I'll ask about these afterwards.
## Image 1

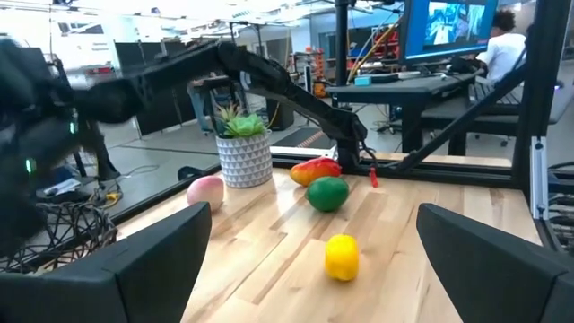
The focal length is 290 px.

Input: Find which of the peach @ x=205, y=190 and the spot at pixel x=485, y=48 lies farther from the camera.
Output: The spot at pixel x=485, y=48
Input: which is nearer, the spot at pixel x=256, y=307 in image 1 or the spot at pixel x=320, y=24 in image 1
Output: The spot at pixel x=256, y=307 in image 1
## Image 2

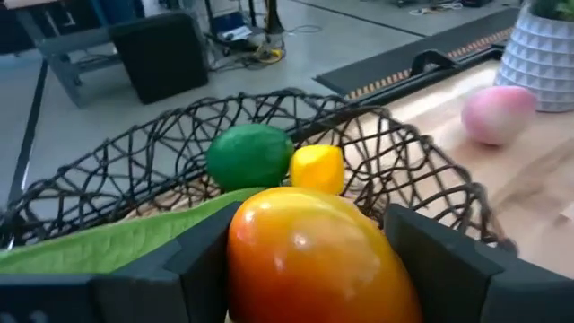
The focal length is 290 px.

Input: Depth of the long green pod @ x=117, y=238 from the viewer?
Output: 18.0 cm
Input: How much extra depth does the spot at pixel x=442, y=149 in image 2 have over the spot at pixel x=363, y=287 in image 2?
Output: 32.3 cm
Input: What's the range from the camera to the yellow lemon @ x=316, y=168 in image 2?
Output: 24.5 cm
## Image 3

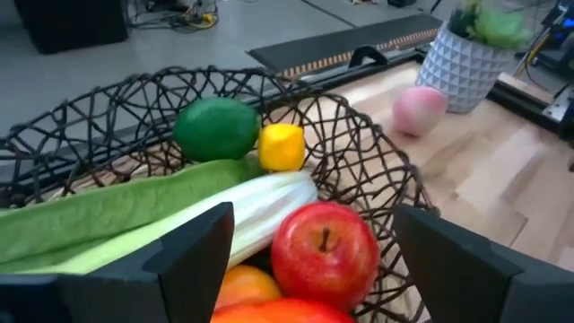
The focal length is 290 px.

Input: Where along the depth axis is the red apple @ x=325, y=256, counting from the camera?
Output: 20.0 cm
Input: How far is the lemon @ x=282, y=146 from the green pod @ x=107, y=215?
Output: 15.2 cm
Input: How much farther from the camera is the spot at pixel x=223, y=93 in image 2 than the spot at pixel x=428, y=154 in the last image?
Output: 199.5 cm
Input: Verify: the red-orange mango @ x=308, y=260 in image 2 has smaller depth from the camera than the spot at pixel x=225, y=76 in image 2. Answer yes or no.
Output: Yes
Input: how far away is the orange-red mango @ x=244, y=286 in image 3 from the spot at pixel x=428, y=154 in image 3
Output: 36.5 cm
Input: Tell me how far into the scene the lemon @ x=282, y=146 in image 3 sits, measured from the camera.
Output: 27.6 cm
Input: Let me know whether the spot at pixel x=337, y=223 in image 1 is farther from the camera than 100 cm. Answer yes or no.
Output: No
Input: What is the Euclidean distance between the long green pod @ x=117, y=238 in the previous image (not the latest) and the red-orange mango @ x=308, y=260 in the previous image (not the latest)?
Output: 15.7 cm
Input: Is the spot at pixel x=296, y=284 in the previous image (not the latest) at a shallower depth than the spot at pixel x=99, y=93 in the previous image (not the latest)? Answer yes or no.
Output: Yes
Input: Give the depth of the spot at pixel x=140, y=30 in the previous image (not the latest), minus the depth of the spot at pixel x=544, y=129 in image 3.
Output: 154.7 cm
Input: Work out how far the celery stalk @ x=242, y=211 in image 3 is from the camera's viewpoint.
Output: 23.3 cm
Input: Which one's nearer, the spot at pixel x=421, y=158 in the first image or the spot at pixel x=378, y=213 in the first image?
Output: The spot at pixel x=378, y=213 in the first image
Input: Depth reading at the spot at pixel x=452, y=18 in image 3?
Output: 49.7 cm
